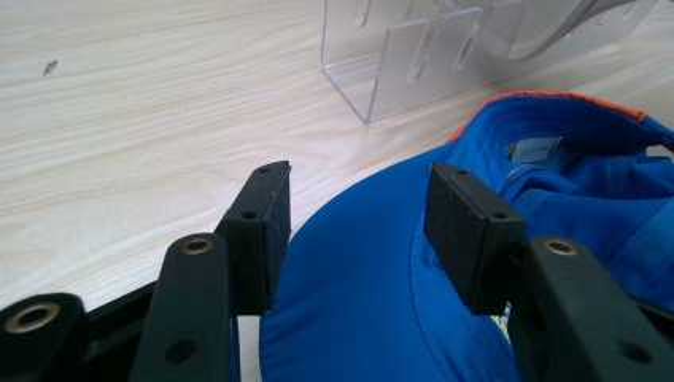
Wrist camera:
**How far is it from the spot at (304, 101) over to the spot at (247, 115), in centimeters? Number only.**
4.0

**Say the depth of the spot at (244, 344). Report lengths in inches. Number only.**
5.6

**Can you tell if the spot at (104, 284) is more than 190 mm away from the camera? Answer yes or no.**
No.

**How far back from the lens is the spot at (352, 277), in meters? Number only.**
0.137

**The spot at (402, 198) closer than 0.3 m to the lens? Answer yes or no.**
Yes.

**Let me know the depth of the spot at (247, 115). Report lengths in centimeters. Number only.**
22.1

